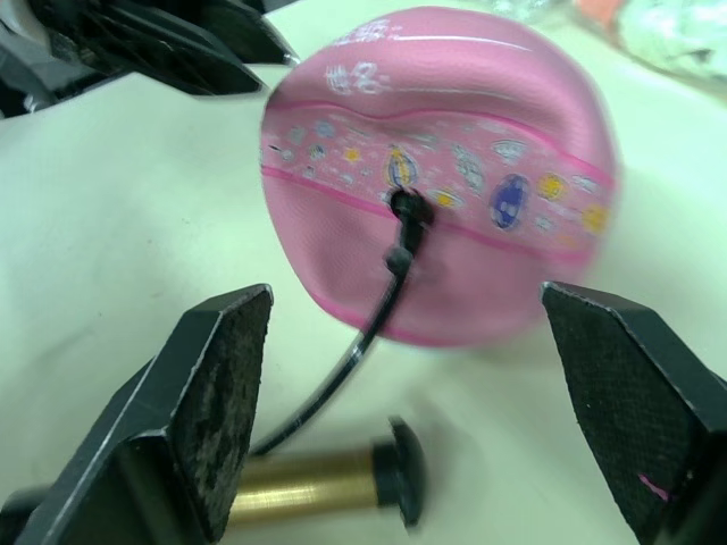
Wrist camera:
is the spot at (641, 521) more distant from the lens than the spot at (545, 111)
Nope
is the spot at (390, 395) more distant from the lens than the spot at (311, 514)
Yep
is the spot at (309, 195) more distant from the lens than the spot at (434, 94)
Yep
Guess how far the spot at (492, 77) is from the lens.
It's about 0.178 m away.
